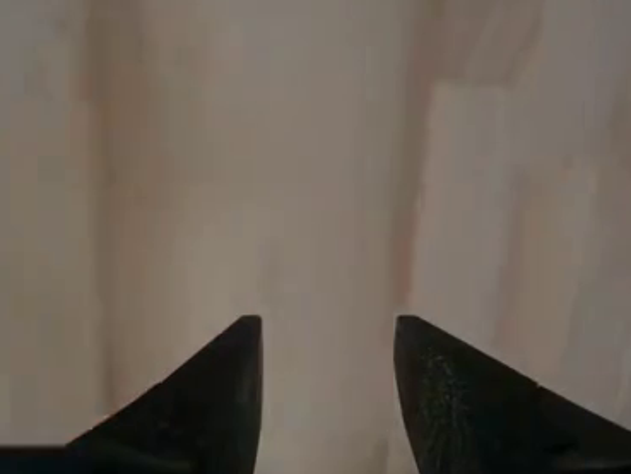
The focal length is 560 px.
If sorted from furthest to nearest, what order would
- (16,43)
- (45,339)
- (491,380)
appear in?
(45,339)
(16,43)
(491,380)

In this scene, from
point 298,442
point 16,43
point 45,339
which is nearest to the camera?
point 16,43

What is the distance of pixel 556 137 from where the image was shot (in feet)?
0.901

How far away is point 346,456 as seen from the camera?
0.284 meters

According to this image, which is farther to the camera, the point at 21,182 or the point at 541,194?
the point at 541,194

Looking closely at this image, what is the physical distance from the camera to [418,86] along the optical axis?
24.5 cm

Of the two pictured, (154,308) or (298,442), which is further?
(298,442)

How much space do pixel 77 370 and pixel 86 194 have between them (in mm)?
75

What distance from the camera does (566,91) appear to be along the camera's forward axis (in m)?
0.270

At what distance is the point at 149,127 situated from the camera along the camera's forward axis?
21.3 cm

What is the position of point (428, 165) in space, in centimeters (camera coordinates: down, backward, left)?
(-3.3, -25.6, -5.1)

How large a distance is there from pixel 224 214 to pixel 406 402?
0.487 ft

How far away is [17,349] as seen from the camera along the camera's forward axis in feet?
0.711

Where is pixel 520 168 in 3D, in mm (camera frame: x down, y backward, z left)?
(-33, -273, -99)

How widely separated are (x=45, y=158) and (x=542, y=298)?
24.9 cm

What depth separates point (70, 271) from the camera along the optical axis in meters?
0.216

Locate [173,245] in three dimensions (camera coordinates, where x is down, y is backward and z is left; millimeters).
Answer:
(4, -227, 59)

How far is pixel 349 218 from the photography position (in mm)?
250

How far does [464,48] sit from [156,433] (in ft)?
0.751

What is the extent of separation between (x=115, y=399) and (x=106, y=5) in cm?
15.9

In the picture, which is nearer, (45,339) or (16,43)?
(16,43)

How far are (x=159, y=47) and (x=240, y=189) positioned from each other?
63mm

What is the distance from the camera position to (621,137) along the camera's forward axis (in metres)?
0.287
